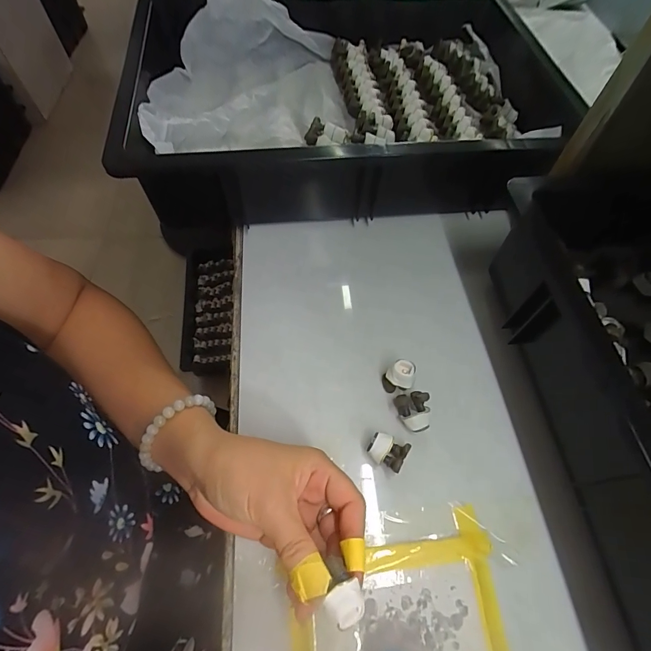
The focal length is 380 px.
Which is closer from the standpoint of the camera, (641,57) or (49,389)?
(49,389)

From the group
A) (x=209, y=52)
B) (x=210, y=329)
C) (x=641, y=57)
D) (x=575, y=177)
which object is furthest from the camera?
(x=210, y=329)

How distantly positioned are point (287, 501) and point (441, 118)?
1.431ft

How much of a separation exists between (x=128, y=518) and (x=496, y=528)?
0.836 ft

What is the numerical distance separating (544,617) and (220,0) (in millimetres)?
704

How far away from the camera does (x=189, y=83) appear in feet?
1.497

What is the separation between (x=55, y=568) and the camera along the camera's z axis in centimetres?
20.2

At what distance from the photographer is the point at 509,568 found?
26.0cm

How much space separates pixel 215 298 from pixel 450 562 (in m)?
1.133

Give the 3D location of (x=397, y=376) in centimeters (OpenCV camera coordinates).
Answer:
(5.7, 4.1, 30.4)

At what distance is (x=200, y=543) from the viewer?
13.91 inches

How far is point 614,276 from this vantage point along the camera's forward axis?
1.138 feet

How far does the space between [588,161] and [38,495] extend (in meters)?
0.451

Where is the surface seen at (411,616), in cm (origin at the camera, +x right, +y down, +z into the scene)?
(5.5, 18.6, 24.4)

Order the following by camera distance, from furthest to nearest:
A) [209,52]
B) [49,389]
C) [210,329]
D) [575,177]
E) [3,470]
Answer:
[210,329]
[209,52]
[575,177]
[49,389]
[3,470]

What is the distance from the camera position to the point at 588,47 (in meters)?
0.622

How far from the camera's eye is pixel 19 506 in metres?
0.188

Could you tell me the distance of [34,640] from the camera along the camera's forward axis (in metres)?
0.184

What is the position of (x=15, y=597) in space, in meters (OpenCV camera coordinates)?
(-0.147, 0.129, 0.181)

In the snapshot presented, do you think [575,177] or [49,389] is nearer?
[49,389]

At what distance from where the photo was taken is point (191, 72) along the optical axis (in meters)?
0.444

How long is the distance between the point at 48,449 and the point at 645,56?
0.438 meters

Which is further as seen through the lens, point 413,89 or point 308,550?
point 413,89
